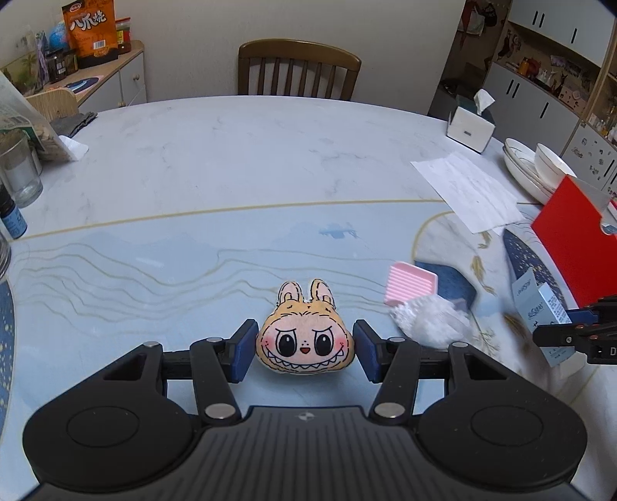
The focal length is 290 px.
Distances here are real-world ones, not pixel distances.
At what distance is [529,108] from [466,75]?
2.783ft

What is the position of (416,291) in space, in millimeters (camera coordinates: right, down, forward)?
(95, 30, 235)

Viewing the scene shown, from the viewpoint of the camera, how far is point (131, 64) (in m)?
0.64

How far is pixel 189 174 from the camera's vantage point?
29.3cm

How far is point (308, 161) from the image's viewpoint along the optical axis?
1.116ft

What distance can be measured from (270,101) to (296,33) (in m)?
0.70

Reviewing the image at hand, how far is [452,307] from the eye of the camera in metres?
0.19

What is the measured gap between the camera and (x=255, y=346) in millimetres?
139

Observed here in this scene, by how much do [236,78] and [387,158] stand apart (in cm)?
88.0

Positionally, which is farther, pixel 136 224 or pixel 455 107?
pixel 455 107

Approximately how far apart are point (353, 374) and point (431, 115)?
332.6 cm

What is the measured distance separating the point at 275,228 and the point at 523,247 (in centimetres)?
33.2

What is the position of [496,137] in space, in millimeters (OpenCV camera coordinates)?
(1655, -1045, 1955)

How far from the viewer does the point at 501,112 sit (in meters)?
1.83

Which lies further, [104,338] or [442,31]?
[442,31]

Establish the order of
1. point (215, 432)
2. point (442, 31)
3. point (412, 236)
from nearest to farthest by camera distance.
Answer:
point (215, 432)
point (412, 236)
point (442, 31)

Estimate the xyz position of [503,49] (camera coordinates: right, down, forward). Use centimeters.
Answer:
(177.7, -187.1, 161.0)

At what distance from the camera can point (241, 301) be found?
207 mm

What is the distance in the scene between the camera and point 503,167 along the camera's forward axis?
48.1 cm

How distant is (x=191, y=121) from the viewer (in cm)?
37.6

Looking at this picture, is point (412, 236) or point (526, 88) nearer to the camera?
point (412, 236)

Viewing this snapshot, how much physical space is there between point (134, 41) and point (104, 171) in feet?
2.82

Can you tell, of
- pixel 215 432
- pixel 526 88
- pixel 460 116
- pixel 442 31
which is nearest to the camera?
pixel 215 432
